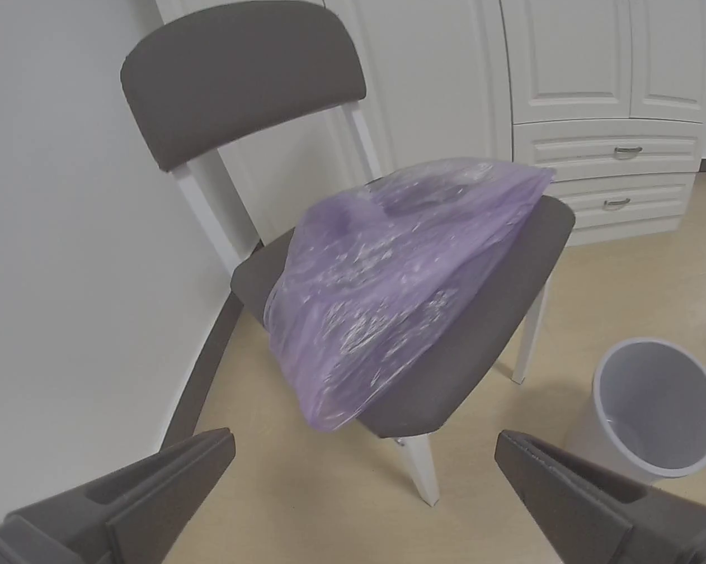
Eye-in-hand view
Depth-wise, how much farther is point (165, 276) than point (338, 559) (inches)? Answer in JSON. Answer: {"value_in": 13.6}
For this image, is point (109, 152) less than 50 inches away from the camera? Answer in JSON. Answer: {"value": true}
Which is more close to camera, point (395, 33) or point (211, 60)? Answer in JSON. Answer: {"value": "point (211, 60)"}
What's the depth to point (245, 502) (inches)? Answer in JSON. Answer: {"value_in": 20.8}
Could you work out the distance between point (395, 33) and point (431, 81) (inches)? Answer in JSON. Answer: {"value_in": 5.6}
Estimate the distance from the camera to point (431, 81). Give it in inches. Answer in JSON. Answer: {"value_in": 23.9}
